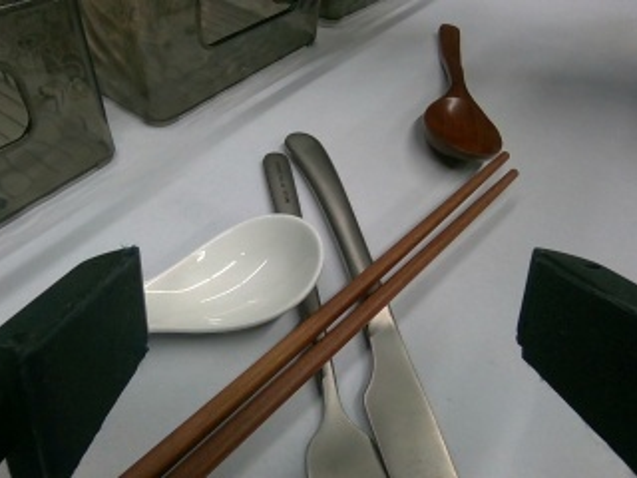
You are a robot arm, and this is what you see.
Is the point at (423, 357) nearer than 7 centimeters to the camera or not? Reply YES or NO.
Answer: NO
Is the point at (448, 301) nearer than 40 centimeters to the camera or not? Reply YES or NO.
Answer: YES
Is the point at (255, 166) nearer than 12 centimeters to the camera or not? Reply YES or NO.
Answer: NO
